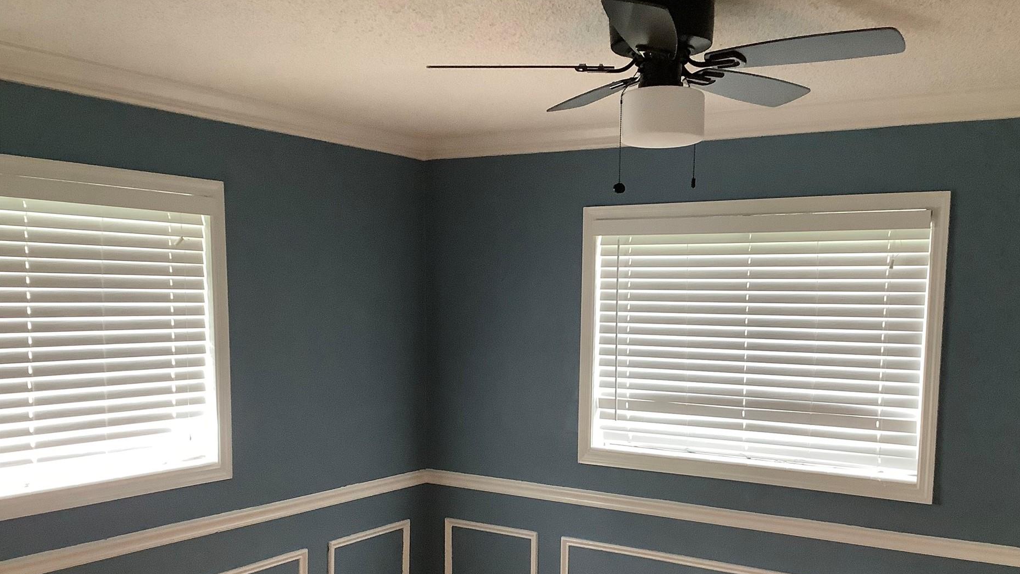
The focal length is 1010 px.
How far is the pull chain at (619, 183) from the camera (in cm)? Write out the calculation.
Opposite edges: (621, 93), (621, 193)
Actual span ≈ 22.5 cm
Apparent span = 193 - 93 = 100 px
Depth = focal length * actual span / apparent span = 1010 * 22.5 / 100 = 227.2 cm
